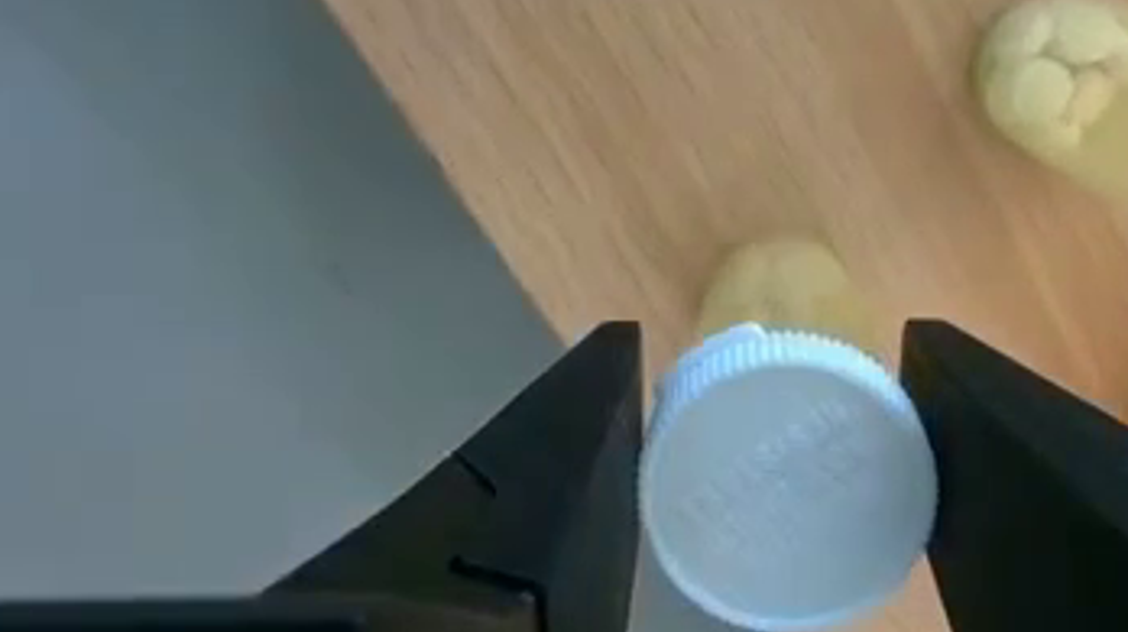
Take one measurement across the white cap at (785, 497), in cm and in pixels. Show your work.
Physical span ≈ 2.7 cm
Edges: (764, 631), (813, 334)
Span in pixels = √((813 − 764)² + (631 − 334)²) = 301 px
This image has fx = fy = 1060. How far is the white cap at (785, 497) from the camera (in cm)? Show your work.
Distance = focal length × physical span ÷ span in pixels = 1060 × 2.7 ÷ 301 = 9.5 cm
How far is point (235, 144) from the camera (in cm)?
18.3
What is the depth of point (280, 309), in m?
0.193
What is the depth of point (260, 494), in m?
0.202
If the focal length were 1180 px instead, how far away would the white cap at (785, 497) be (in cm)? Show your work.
Distance = focal length × physical span ÷ span in pixels = 1180 × 2.7 ÷ 301 = 10.6 cm
